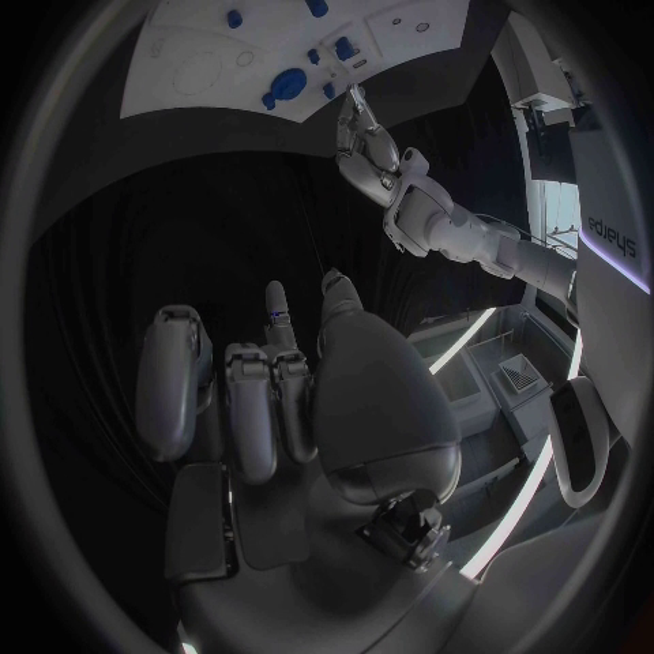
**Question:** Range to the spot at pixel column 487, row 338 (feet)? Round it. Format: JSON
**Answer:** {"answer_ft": 8}

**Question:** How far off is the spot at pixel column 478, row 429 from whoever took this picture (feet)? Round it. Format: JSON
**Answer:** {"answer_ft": 5}

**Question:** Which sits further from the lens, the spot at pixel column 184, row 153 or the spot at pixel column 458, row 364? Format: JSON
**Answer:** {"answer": "spot at pixel column 458, row 364"}

